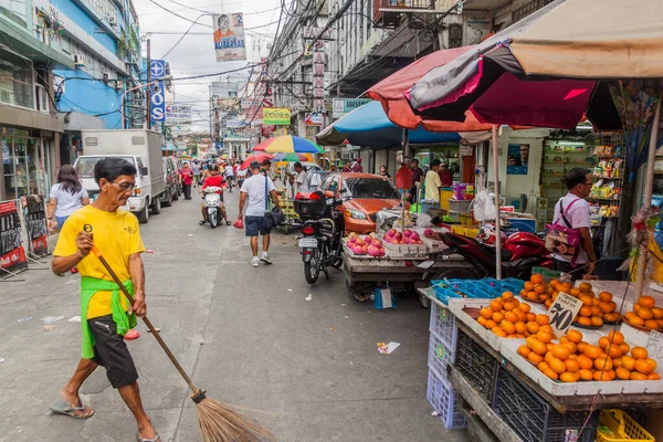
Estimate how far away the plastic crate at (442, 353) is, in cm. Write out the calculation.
Edges: (431, 333), (446, 378)
Real size: about 39.1 cm
Apparent size = sqrt((446 - 431)^2 + (378 - 333)^2) = 47 px
Focal length: about 440 px
Distance = focal length * real size / apparent size = 440 * 39.1 / 47 = 366.0 cm
